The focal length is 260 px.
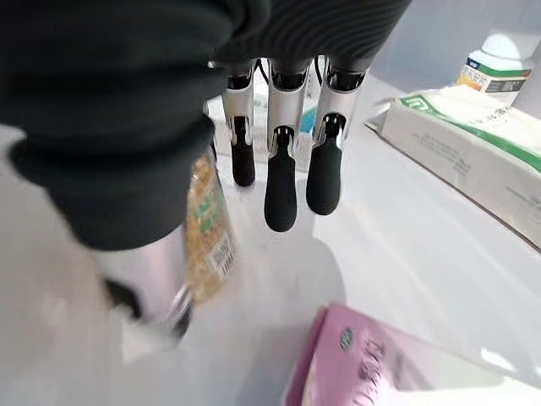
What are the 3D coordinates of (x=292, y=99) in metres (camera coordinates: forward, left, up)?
(0.115, -0.011, 0.046)

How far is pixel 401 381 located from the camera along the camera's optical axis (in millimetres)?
78

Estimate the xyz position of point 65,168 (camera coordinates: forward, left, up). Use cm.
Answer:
(4.2, 3.3, 0.6)

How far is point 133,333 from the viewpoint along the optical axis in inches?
4.99

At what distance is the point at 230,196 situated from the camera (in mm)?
184

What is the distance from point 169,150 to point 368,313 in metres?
0.120

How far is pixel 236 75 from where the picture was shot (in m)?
0.102

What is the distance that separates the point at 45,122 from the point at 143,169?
15mm

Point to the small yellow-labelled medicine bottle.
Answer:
[206,229]

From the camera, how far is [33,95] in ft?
0.120

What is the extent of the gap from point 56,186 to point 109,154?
0.011m

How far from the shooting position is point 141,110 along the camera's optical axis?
3.8 cm

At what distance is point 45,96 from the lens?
0.037 meters

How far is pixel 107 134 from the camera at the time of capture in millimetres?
39
